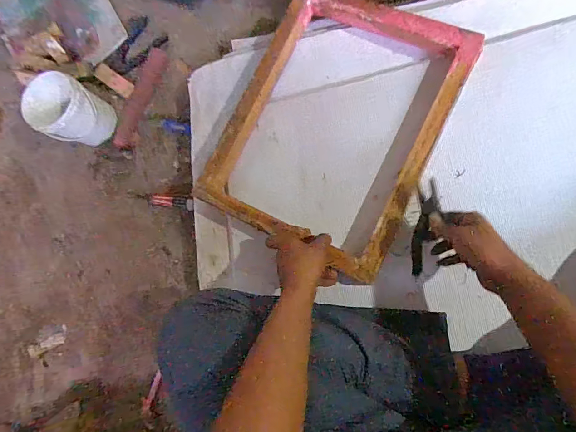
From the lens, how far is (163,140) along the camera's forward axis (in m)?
0.812

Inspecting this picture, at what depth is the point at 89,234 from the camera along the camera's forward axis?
32.12 inches

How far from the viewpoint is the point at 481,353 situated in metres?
0.434

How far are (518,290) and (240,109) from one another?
1.774 feet

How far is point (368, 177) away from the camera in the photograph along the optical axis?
63.7 centimetres

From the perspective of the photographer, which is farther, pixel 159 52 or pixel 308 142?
pixel 159 52

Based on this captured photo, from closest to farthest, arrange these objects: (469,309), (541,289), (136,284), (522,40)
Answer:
(541,289) → (469,309) → (522,40) → (136,284)

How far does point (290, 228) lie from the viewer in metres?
0.607

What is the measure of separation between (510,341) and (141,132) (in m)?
0.787

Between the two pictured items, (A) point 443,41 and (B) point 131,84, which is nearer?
(A) point 443,41

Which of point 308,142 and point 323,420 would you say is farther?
point 308,142

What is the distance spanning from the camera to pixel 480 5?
2.195ft

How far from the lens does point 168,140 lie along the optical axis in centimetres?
81.0

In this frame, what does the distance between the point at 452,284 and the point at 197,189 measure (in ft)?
1.569

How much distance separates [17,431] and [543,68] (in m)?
1.244

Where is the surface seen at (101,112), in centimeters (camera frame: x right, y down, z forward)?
(-37.7, -21.5, 78.6)

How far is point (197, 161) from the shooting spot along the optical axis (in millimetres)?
725

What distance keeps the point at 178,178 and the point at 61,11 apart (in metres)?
0.503

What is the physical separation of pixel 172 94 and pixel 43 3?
0.406 m

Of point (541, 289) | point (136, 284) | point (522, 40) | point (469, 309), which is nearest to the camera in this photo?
point (541, 289)

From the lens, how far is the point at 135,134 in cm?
82.2

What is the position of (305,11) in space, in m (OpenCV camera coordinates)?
(0.037, -0.384, 0.669)

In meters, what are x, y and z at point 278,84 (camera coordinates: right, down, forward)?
(-0.014, -0.249, 0.680)
